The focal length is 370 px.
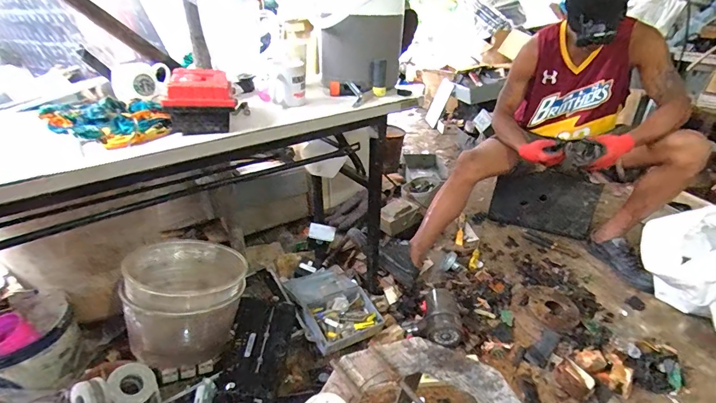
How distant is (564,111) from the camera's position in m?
1.438

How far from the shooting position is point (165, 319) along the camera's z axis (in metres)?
0.861

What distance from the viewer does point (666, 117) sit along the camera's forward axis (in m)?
1.216

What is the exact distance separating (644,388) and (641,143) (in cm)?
78.1

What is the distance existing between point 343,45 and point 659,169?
1.080 metres

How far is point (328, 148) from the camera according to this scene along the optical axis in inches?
44.53

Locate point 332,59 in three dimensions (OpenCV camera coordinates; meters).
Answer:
(-0.071, -0.391, 1.026)

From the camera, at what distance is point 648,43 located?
1.241m

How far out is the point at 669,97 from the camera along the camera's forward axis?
1239 mm

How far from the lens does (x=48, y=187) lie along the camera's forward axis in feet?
1.842

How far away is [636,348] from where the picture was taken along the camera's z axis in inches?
42.03

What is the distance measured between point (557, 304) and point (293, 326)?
0.865 metres

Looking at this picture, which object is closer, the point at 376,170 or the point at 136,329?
the point at 136,329

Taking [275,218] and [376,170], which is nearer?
[376,170]

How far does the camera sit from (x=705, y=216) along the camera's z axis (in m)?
1.226

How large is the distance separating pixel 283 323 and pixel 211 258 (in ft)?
0.933

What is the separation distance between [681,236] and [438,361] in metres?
1.086

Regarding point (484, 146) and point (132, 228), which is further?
point (484, 146)

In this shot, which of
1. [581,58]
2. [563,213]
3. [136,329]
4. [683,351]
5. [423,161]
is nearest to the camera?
[136,329]

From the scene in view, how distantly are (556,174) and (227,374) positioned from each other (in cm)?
138.9

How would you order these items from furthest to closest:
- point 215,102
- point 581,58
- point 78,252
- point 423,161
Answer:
point 423,161
point 581,58
point 78,252
point 215,102

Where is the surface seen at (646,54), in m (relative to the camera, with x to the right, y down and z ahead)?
(0.972, -0.495, 1.253)

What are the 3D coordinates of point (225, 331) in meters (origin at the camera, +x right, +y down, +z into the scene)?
(-0.337, 0.330, 0.943)
